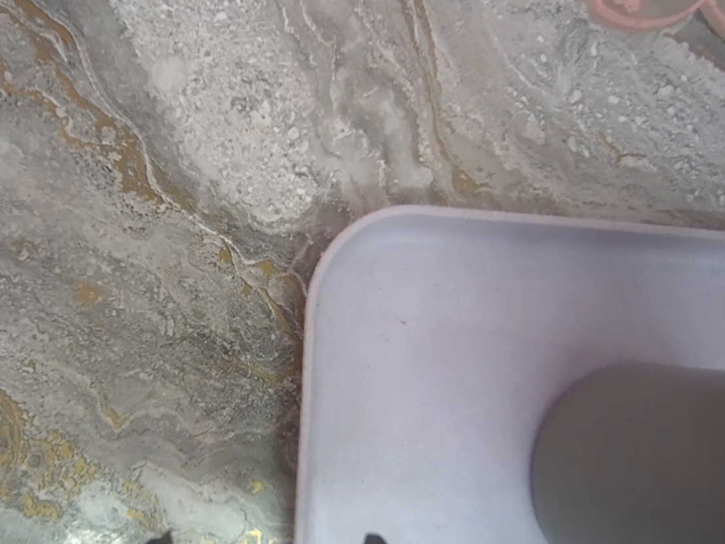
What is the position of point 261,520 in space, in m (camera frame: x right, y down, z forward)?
(-0.035, 0.079, 0.142)

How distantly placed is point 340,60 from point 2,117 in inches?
4.63

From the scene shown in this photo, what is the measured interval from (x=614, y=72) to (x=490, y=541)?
0.17 m

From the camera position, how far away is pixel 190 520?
0.14 m

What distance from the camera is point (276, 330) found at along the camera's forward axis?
0.491ft

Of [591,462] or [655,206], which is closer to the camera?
[591,462]

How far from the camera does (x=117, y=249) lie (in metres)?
0.14

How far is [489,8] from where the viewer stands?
186 mm

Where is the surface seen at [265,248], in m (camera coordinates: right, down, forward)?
(-0.035, -0.008, 0.151)

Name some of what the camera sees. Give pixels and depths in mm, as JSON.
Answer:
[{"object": "tray", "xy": [427, 329], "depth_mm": 163}]

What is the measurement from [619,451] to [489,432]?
1.47 inches

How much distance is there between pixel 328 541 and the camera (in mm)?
145

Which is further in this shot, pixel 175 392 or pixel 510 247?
pixel 510 247

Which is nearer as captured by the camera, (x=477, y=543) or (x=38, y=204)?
(x=38, y=204)

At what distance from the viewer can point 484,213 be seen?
0.16m

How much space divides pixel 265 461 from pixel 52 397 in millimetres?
74

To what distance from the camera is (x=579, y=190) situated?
191 millimetres

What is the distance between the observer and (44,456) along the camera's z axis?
122 mm
